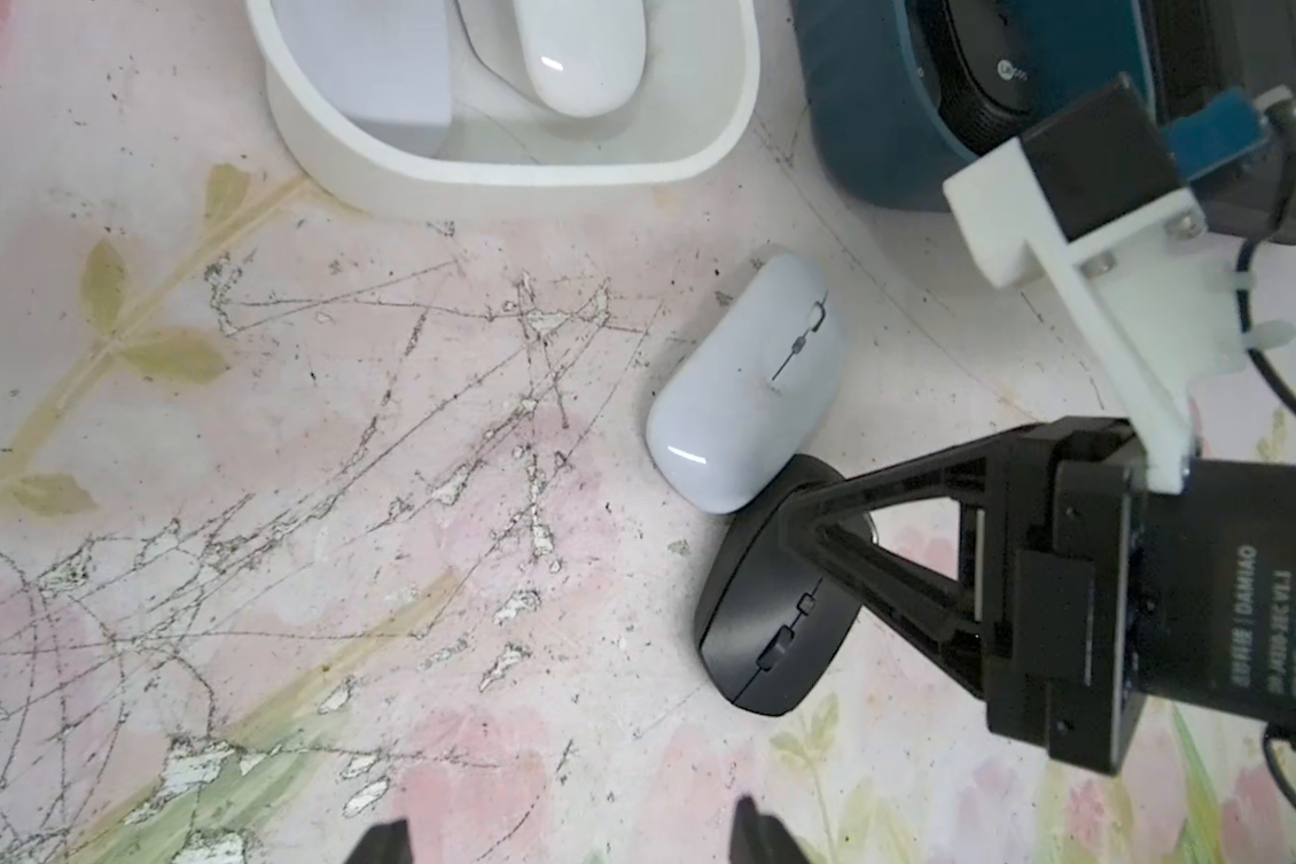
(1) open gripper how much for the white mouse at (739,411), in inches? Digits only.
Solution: 2.2
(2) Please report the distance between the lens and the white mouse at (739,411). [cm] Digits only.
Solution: 29.3
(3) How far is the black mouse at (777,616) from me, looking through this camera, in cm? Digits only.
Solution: 28.6
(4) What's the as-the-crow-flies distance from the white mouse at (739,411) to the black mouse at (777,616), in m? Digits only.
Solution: 0.073
